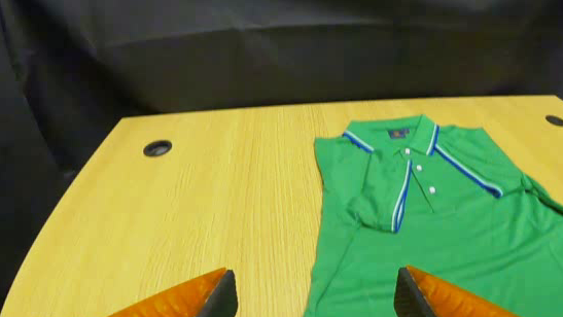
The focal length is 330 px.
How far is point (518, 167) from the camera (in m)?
0.445
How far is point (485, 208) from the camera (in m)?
0.365
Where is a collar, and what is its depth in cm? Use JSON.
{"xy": [365, 132], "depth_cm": 53.2}
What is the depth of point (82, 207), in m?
0.359
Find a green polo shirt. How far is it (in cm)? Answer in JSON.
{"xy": [434, 207], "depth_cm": 37.0}
